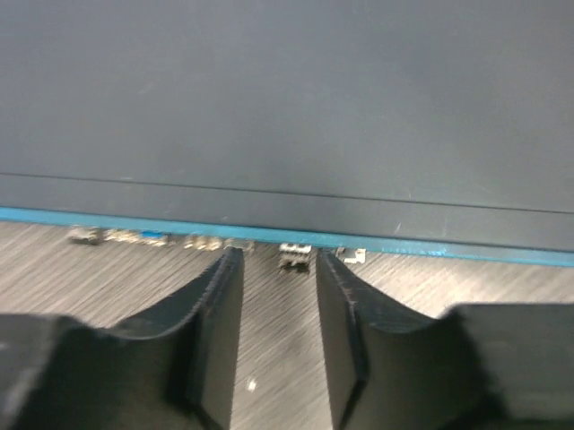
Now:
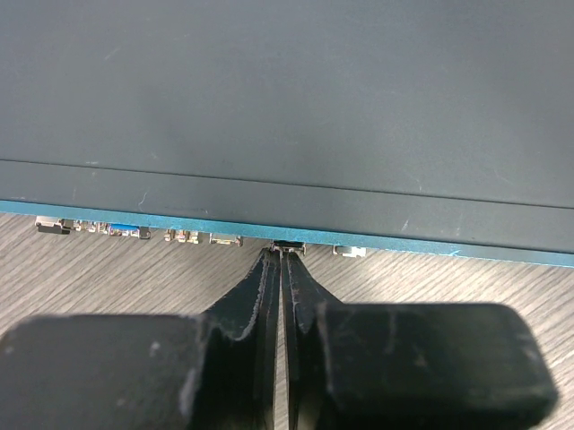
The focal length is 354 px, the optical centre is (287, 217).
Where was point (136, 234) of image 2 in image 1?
[161, 242]
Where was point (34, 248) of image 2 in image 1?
[63, 261]
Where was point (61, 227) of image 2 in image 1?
[90, 240]
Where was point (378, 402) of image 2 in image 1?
on the gripper
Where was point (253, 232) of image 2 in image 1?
[265, 236]
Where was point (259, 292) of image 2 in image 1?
on the gripper
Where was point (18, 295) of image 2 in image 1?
[45, 304]
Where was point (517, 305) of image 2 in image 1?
hidden
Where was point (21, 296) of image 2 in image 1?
[48, 305]
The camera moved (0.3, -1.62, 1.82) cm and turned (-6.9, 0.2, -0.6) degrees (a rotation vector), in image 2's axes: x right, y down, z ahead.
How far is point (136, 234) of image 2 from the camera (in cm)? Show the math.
Match in image 1: (161, 242)
Lens distortion: small
Corrected for the turn = (161, 242) rotated by (6.9, -0.2, 0.6) degrees = (160, 198)
Parallax in y = 198 − 234 = -36 px
Pixels from centre = 198 − 217 = -19 px
Depth = (focal length × move down − pixels from centre × move ahead) ÷ parallax = (354 × (-1.62) − (-19) × 1.82) ÷ (-36) = (-573.48 − (-34.58)) ÷ (-36) = -538.9 ÷ (-36) = 15.0 cm
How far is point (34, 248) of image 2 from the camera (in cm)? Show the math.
Match in image 1: (63, 261)
Lens distortion: small
Corrected for the turn = (63, 261) rotated by (6.9, -0.2, 0.6) degrees = (63, 216)
Parallax in y = 216 − 248 = -32 px
Pixels from centre = 216 − 217 = -1 px
Depth = (focal length × move down − pixels from centre × move ahead) ÷ parallax = (354 × (-1.62) − (-1) × 1.82) ÷ (-32) = (-573.48 − (-1.82)) ÷ (-32) = -571.66 ÷ (-32) = 17.9 cm
